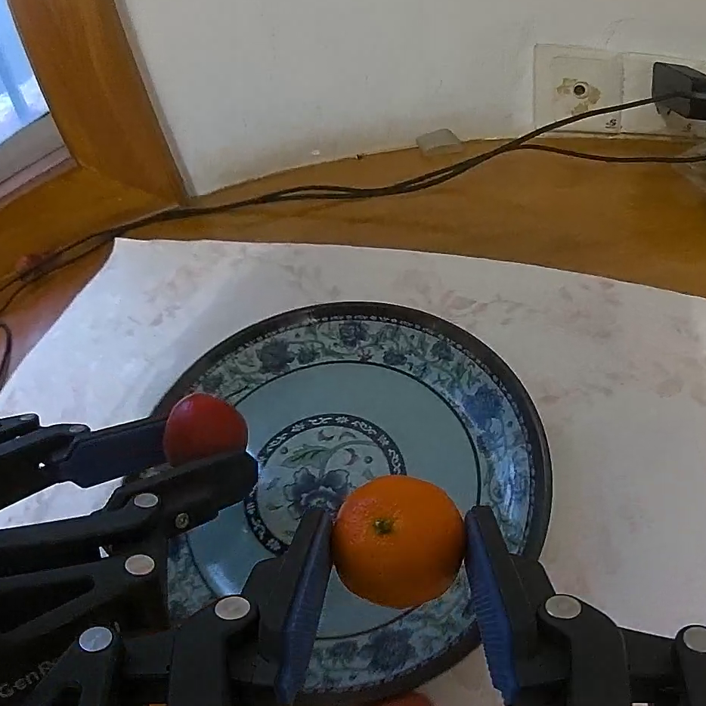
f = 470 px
If the wall socket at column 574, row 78 shifted slightly right in the frame, would the horizontal distance between the wall socket and the red apple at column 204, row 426 shrink?
no
If the orange at column 397, row 532 were nudged slightly to the right from the camera's view, would the orange at column 397, row 532 and the wall socket end up further apart or closer together?
closer together
If the arm carries something sideways from the red apple to the orange at column 397, row 532, which direction does it move across the picture, right or left?
right
If a photographer sorted just the red apple and the wall socket into near and far layers, would the red apple go in the foreground or the background?
the foreground
